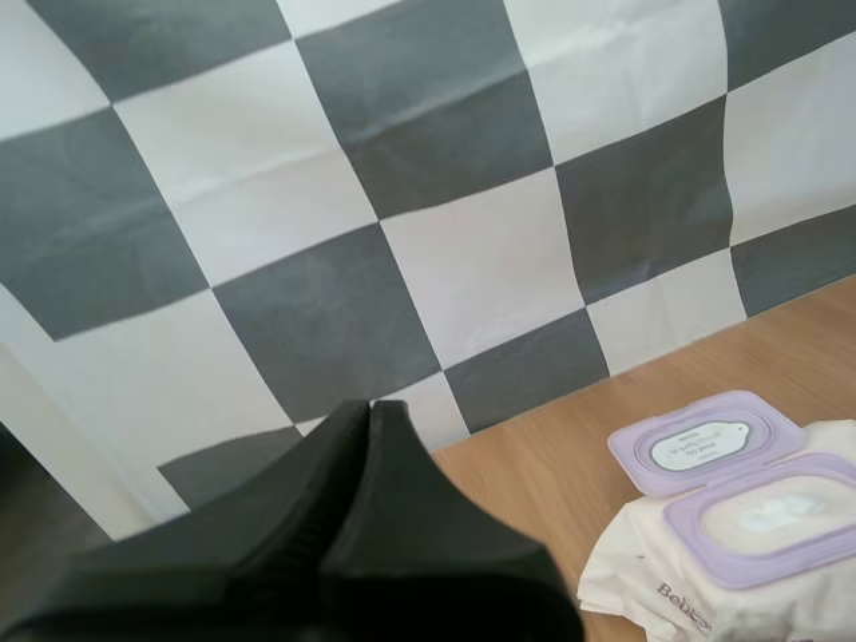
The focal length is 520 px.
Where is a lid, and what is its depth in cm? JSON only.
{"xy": [720, 438], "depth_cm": 33.6}
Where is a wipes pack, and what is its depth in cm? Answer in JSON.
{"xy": [736, 549], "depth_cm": 26.2}
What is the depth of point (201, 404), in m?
0.47
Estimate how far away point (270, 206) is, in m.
0.42
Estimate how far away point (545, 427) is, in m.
0.49
